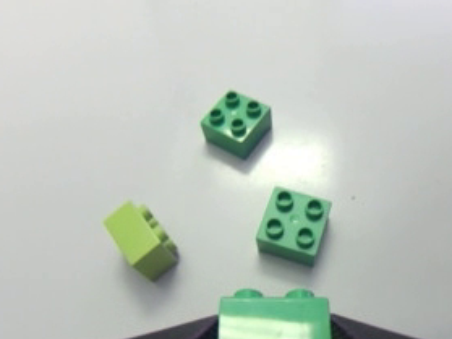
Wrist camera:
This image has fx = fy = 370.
Check whether the width of the green duplo brick at pixel (294,223) is under 1.2 cm. Nope
I want to know how far the green duplo brick at pixel (294,223) is from the camera. Report lengths in centimeters. 18.5
